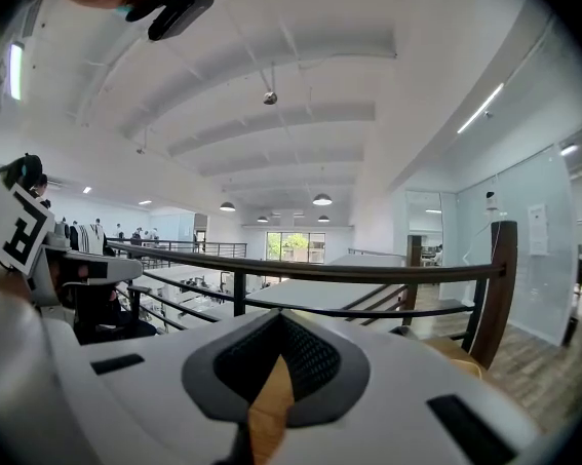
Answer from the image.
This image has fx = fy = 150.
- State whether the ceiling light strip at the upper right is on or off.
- The light strip is on.
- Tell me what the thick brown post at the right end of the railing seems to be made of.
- Wood, by the look of it.
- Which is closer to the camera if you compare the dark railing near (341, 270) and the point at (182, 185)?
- It's the dark railing near (341, 270).
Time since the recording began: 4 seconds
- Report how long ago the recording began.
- 4 seconds
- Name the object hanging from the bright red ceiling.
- The ceiling is white, not red.
